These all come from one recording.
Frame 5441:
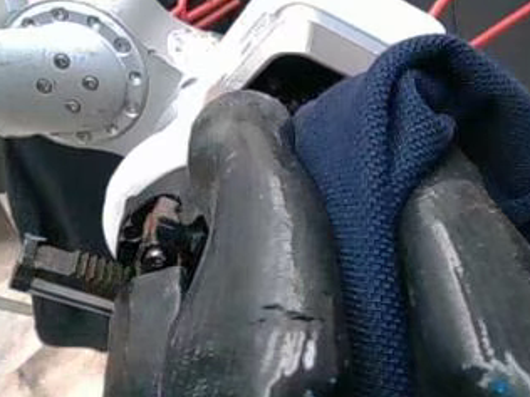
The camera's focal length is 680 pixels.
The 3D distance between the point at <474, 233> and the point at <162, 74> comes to 202mm.
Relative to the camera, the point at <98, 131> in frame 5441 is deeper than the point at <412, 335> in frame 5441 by 196mm.
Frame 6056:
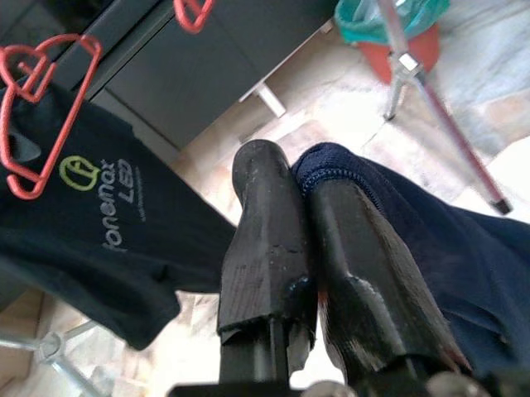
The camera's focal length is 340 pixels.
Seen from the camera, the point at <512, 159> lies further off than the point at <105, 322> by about 230mm.
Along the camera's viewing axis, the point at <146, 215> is 603mm out.
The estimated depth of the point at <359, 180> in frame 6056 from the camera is 79mm.
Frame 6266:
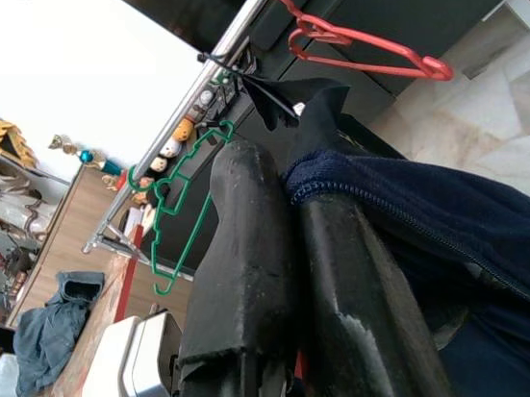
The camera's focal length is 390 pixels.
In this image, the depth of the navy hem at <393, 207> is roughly 83mm.
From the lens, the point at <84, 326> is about 1037mm away.
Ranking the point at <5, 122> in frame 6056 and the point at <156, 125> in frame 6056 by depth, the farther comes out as the point at <156, 125> in frame 6056.
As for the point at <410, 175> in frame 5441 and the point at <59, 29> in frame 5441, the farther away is the point at <59, 29> in frame 5441.
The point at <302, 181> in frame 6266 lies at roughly 77mm from the camera.
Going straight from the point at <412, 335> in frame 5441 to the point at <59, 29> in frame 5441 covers 210mm.
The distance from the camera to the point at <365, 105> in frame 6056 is 1008mm.
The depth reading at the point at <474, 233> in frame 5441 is 65mm.
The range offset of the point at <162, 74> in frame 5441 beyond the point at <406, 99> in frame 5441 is 174mm.
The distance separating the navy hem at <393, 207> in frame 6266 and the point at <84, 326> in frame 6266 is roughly 1139mm.
